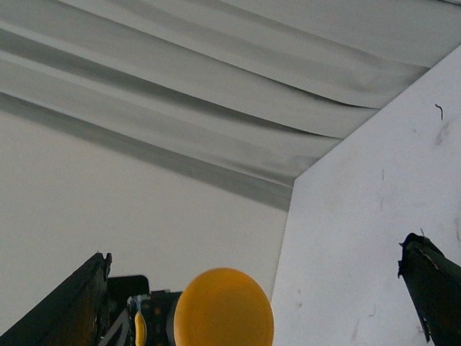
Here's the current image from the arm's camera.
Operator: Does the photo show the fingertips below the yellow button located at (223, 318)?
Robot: no
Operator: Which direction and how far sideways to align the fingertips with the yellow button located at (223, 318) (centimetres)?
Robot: left: 0.4 centimeters
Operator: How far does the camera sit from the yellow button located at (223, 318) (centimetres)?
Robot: 11.4 centimeters
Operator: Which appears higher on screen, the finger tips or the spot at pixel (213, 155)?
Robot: the spot at pixel (213, 155)
